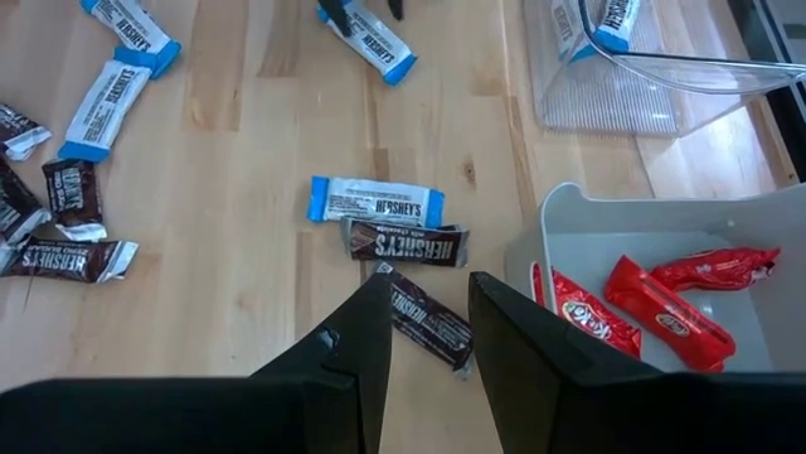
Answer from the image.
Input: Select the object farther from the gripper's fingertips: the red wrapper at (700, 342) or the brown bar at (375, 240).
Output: red wrapper
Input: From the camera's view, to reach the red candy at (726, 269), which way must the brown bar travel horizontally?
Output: right
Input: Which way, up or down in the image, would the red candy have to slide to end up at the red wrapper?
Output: down
